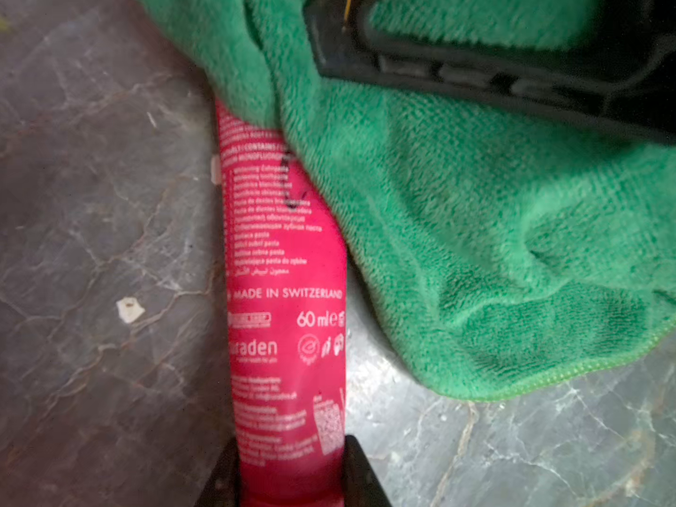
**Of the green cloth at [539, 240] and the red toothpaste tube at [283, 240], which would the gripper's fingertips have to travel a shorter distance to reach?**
the red toothpaste tube

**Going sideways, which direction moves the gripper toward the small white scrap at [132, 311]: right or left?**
left

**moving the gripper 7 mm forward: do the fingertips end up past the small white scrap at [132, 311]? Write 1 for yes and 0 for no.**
0

